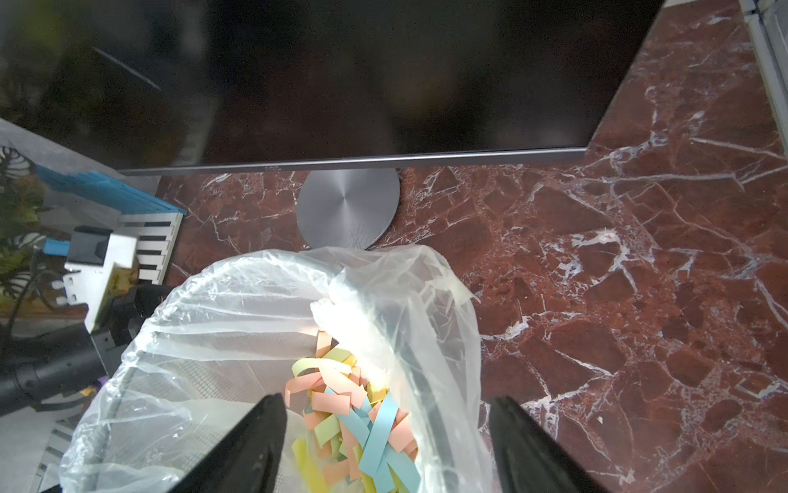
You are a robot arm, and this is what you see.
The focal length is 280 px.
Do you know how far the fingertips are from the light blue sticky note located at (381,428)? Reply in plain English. 23.8 centimetres.
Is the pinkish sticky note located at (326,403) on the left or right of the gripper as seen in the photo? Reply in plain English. Left, judging by the image.
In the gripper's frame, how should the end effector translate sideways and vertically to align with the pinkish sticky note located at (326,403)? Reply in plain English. It's 7.1 centimetres left and 21.2 centimetres down.
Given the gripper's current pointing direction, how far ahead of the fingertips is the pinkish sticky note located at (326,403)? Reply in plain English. Around 15.4 centimetres forward.
